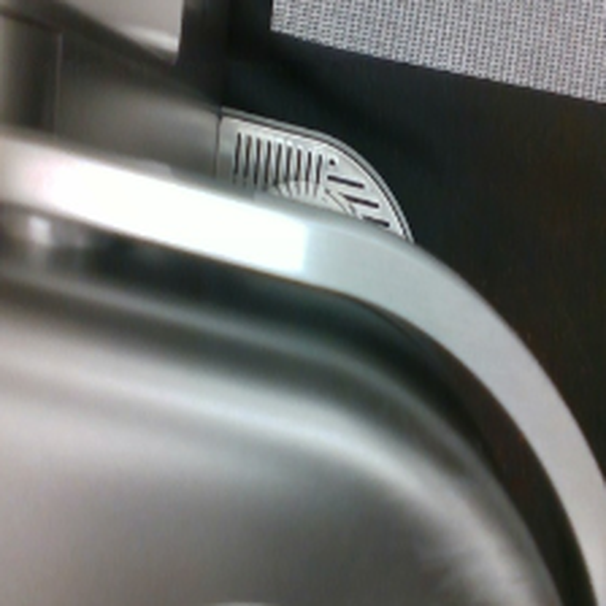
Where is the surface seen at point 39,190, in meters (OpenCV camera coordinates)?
(-0.044, -0.012, 0.107)

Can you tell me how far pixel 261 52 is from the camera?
0.385m

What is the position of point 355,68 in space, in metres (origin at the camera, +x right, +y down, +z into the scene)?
(0.025, -0.091, 0.387)

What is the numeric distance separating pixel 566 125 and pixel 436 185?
77 millimetres

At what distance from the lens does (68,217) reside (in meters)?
0.107

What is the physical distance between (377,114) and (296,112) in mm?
48

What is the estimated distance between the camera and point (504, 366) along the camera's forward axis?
0.350ft

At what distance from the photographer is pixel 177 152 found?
27.2 centimetres

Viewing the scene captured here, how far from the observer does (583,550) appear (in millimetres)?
109

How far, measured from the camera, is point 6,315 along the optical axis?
0.312 ft

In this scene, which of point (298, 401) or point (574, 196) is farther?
point (574, 196)

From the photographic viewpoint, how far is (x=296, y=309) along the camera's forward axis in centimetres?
10.8

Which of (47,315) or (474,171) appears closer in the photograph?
(47,315)

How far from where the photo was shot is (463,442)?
100 millimetres

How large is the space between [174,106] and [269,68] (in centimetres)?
13.3

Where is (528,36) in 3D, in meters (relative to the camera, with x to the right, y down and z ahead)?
(0.124, -0.103, 0.385)

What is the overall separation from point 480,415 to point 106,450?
58 mm

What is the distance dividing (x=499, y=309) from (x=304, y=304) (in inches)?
12.29

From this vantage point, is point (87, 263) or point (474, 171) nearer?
point (87, 263)

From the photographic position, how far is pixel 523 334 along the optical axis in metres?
0.400

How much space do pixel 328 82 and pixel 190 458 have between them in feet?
1.030
